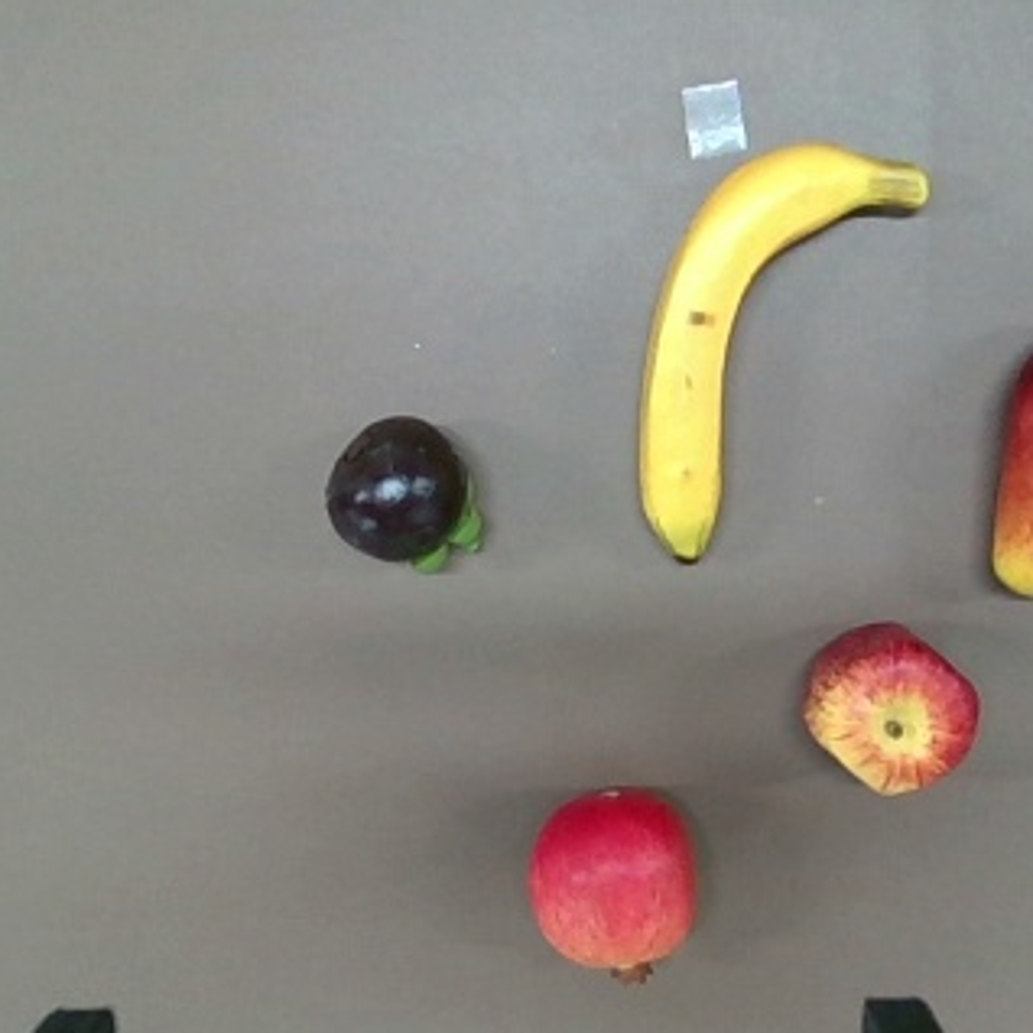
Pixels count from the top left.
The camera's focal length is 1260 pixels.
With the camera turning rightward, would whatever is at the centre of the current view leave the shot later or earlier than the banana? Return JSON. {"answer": "earlier"}
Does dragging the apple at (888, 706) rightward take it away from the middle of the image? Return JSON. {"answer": "yes"}
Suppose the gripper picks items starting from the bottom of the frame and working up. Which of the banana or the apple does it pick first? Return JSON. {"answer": "the apple"}
